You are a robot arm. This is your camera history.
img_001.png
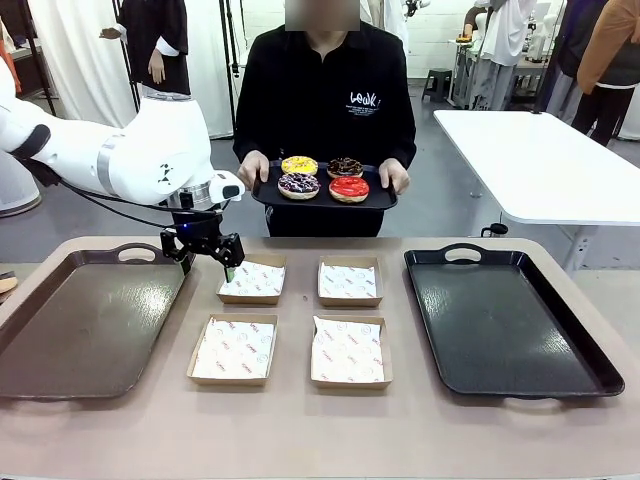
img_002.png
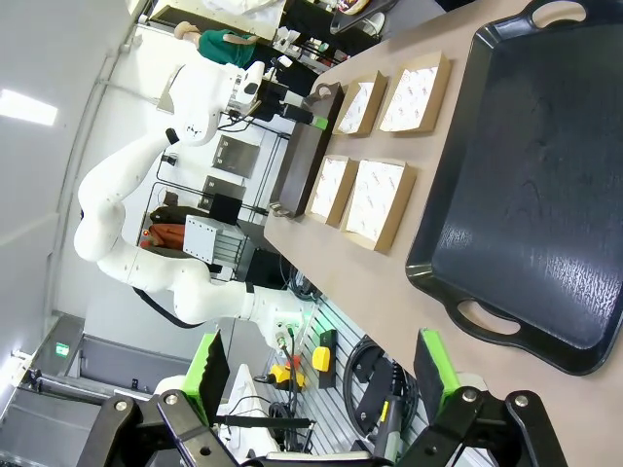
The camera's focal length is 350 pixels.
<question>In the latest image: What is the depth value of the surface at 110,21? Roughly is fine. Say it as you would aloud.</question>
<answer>Two hundred sixty-nine centimetres.</answer>
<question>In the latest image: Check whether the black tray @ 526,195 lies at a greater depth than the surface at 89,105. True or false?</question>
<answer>False.</answer>
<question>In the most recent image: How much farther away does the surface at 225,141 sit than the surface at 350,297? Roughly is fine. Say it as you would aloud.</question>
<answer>Three hundred forty-six centimetres.</answer>
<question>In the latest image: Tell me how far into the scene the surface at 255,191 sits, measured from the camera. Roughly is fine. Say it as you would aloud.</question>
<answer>Four hundred thirty-four centimetres.</answer>
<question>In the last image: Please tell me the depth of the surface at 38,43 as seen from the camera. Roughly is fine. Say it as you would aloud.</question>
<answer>One hundred sixty-eight centimetres.</answer>
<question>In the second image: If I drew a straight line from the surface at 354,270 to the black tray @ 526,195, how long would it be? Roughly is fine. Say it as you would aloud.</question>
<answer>Thirty-four centimetres.</answer>
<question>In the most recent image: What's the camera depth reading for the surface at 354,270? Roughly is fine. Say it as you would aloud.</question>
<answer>Sixty-one centimetres.</answer>
